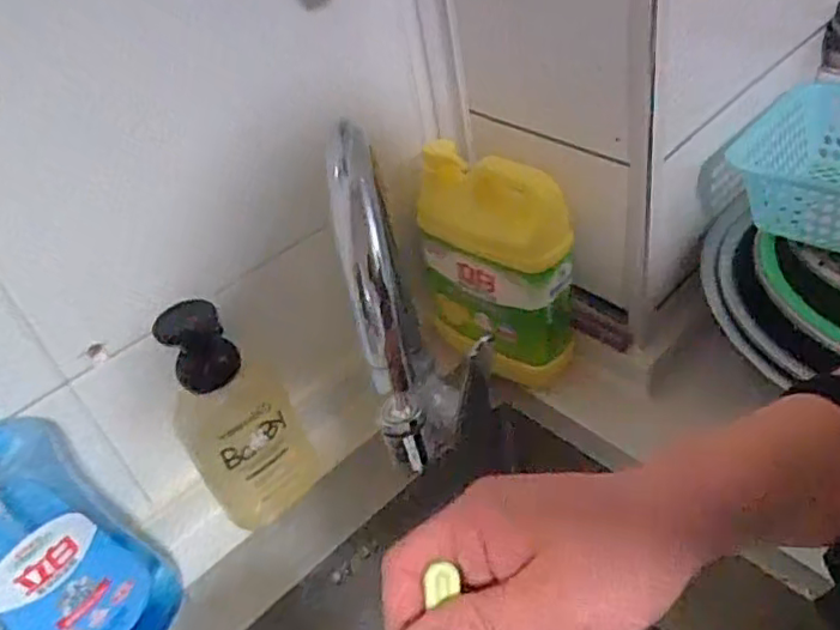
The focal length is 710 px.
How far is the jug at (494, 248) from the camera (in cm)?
64.6
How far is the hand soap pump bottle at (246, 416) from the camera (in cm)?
57.3
